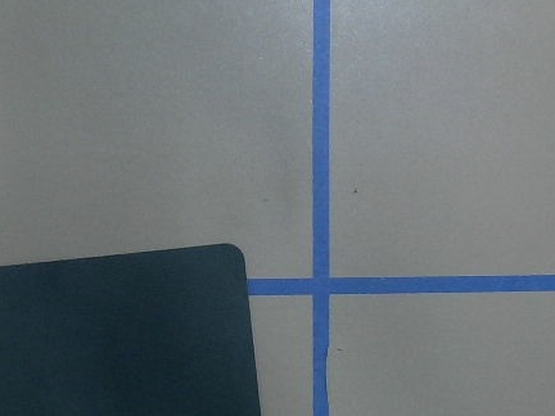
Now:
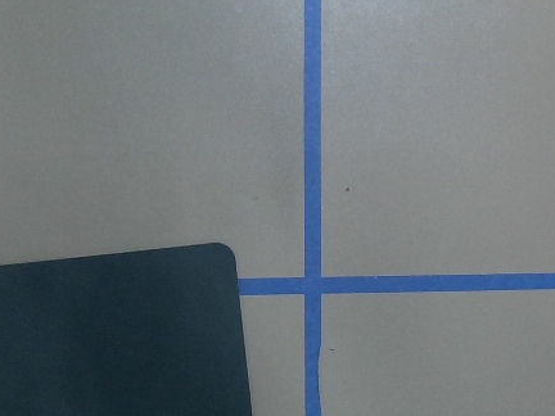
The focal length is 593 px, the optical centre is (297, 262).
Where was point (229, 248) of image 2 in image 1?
[238, 249]
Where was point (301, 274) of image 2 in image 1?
[309, 274]
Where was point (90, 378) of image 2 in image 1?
[101, 376]
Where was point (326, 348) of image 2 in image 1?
[334, 348]
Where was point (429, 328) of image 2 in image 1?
[436, 328]
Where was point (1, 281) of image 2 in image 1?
[14, 281]
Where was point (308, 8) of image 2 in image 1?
[318, 12]
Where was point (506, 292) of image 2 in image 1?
[513, 293]
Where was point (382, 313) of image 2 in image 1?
[389, 314]
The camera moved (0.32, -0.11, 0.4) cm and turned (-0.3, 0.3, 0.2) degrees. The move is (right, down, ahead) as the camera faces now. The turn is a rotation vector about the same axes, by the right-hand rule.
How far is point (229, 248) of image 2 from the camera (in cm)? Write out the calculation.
Same point in image 1: (238, 249)
Lens distortion: small
With the camera's turn undone = (238, 249) rotated by (0.3, -0.3, -0.2) degrees = (235, 246)
Parallax in x = 235 − 229 = 6 px, too small to triangulate
Depth by eye ≈ 34.8 cm
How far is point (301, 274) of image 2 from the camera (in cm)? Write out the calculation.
Same point in image 1: (309, 274)
Lens distortion: small
With the camera's turn undone = (309, 274) rotated by (0.3, -0.3, -0.2) degrees = (306, 271)
Parallax in x = 306 − 301 = 5 px, too small to triangulate
Depth by eye ≈ 35.2 cm
